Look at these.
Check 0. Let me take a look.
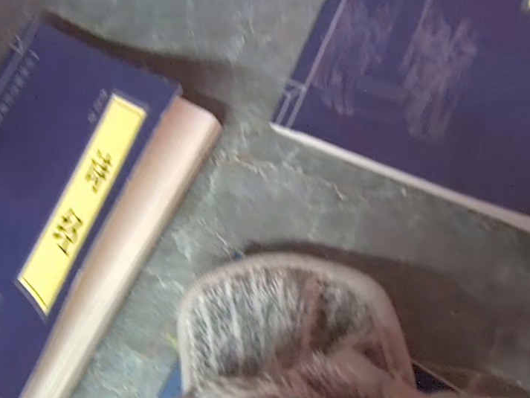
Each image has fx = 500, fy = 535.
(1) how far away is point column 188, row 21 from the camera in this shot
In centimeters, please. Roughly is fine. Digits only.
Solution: 27
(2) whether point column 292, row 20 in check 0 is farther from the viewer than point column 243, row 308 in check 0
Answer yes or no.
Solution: yes
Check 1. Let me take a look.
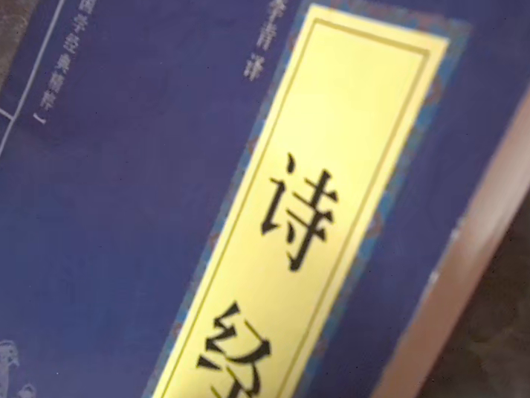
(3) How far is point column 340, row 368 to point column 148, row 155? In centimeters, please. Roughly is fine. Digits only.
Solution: 6
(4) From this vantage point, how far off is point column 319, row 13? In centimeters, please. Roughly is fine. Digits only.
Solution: 10
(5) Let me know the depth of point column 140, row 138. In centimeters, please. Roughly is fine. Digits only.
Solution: 12
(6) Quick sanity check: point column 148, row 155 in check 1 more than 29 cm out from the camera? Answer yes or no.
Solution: no
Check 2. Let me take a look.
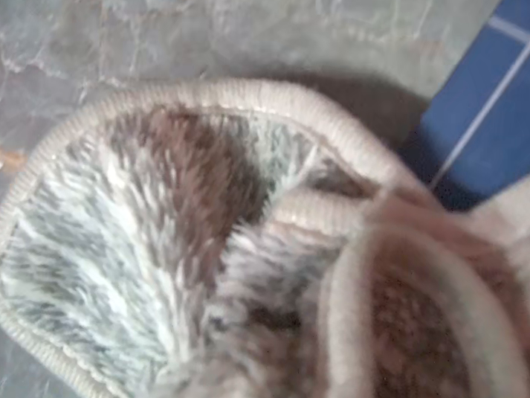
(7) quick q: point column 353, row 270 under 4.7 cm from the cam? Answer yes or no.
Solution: no
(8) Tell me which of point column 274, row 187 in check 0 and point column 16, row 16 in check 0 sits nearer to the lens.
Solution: point column 274, row 187 in check 0
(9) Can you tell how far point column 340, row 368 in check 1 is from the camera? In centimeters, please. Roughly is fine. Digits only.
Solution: 8
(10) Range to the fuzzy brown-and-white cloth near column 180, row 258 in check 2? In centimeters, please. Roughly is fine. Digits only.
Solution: 9
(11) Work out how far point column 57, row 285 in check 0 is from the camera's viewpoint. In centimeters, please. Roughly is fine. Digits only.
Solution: 23
